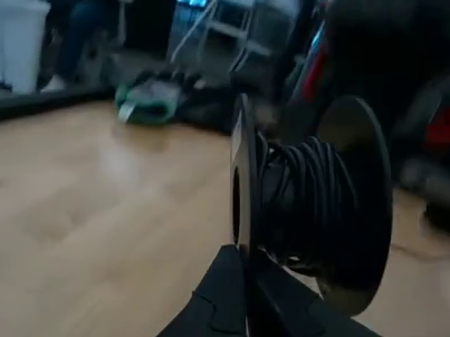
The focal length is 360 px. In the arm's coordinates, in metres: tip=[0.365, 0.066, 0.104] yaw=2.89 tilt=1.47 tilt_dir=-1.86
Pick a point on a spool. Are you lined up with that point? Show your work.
Spool: pixel (307, 206)
Going straight down, the gripper lands at: (247, 266)
Offset right in the picture ≈ 0.015 m
Offset up in the picture ≈ 0.015 m
Picture right, in the arm's axes = (cos(yaw), sin(yaw)) = (cos(2.89), sin(2.89)) = (-0.969, 0.249)
Picture up, in the arm's axes = (-sin(yaw), cos(yaw)) = (-0.249, -0.969)
Move = offset right · picture right + offset up · picture up = 0.015 · (-0.969, 0.249) + 0.015 · (-0.249, -0.969) = (-0.018, -0.011) m
New position = tip + move = (0.365, 0.066) + (-0.018, -0.011) = (0.347, 0.055) m
Distance to move = √((-0.018)² + (-0.011)²) = 0.021 m
Lined up (within 0.02 m)? 0.021 ≥ 0.02, so no
